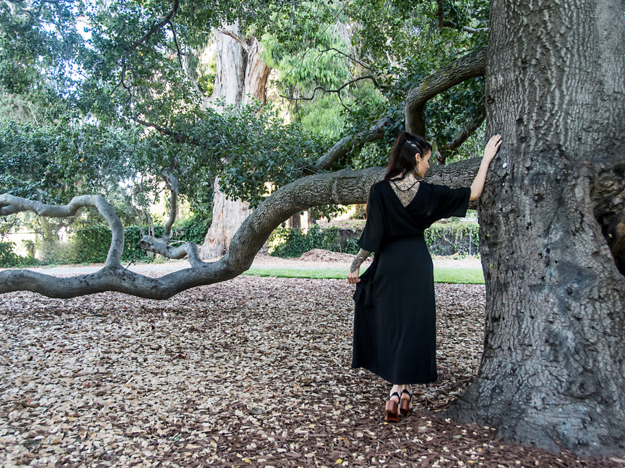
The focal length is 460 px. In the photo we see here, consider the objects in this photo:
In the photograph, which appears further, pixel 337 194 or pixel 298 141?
pixel 298 141

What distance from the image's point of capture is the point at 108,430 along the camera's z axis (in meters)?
2.64

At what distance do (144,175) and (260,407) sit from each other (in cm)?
614

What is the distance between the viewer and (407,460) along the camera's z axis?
2273mm

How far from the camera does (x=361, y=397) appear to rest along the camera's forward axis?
10.4 ft

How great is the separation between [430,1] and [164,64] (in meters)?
3.83

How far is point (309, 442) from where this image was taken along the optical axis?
8.27ft

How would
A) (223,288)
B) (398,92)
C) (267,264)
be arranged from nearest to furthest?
(398,92), (223,288), (267,264)

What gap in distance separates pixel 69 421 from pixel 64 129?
6014 millimetres

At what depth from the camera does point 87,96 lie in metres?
6.42

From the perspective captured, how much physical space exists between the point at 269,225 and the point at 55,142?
5.21 metres

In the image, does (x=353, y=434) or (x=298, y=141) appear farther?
(x=298, y=141)

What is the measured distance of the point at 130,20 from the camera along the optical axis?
6020mm

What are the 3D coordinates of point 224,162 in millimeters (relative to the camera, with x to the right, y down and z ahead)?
(-1351, -1107, 7079)

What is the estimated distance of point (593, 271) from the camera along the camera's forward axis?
2.43 m

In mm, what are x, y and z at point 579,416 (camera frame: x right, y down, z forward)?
(1323, 910, 2349)

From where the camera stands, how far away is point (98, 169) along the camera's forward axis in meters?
7.76

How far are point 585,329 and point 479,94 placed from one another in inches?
132

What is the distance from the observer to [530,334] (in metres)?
2.52

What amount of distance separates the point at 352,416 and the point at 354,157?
379cm

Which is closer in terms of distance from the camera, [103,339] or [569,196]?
[569,196]

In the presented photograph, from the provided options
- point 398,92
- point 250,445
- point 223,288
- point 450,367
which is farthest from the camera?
point 223,288

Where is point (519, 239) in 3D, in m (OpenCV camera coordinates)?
(1.14, 0.03, 2.60)
